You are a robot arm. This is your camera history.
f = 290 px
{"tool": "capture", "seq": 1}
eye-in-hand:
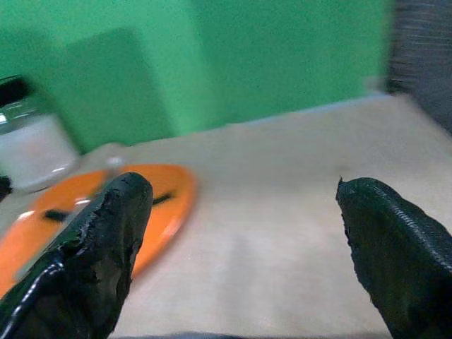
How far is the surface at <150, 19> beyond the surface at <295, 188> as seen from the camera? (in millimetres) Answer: 107
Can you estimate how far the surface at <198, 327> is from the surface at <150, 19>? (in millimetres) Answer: 390
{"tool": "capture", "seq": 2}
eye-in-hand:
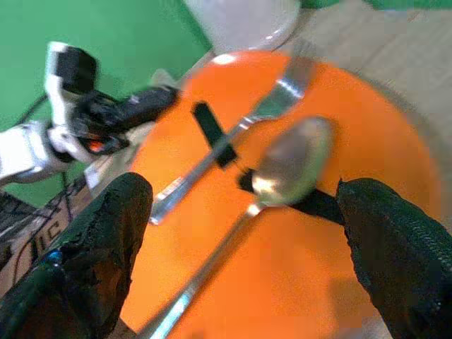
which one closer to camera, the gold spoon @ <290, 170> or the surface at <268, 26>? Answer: gold spoon @ <290, 170>
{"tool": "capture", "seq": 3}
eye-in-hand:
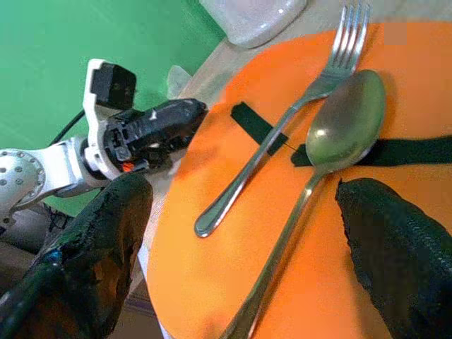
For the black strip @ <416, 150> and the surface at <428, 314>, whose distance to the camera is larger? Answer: black strip @ <416, 150>
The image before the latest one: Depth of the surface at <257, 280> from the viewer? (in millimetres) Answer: 172
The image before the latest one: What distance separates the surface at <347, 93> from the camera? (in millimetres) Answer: 211
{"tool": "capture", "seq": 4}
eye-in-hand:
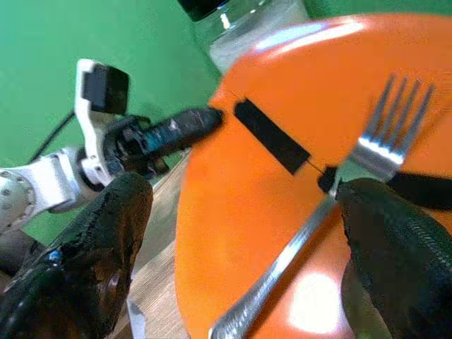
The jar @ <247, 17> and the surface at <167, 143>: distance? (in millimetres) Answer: 145
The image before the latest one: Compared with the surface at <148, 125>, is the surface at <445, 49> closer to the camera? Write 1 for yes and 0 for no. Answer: 1
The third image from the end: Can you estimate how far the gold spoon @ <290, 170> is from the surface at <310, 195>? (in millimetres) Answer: 21
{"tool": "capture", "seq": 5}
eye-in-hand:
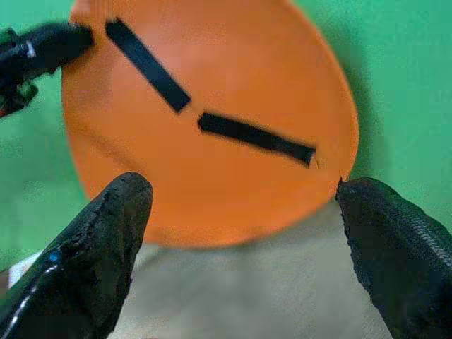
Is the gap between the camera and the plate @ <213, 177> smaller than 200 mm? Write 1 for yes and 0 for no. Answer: 0
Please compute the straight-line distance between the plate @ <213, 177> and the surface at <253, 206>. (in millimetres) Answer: 45
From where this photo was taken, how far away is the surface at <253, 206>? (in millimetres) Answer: 262
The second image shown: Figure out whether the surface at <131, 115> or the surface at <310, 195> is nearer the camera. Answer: surface at <310, 195>
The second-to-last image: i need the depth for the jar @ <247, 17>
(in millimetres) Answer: 272
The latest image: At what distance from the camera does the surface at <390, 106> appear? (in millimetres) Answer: 217
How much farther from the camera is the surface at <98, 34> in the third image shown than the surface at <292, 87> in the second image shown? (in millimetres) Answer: 120
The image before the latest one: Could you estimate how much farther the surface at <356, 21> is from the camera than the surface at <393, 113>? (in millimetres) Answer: 28
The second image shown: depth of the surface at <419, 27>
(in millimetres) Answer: 221
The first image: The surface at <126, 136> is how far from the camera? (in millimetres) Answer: 506
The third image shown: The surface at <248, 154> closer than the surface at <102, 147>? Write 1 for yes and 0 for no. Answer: 1
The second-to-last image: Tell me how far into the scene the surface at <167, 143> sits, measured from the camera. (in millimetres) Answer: 240
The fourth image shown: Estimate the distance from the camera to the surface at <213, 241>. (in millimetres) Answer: 218
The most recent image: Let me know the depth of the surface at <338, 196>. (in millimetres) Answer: 101
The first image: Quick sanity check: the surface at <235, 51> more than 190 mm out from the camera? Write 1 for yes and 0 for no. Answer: 1
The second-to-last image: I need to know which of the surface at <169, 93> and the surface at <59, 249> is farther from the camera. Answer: surface at <169, 93>
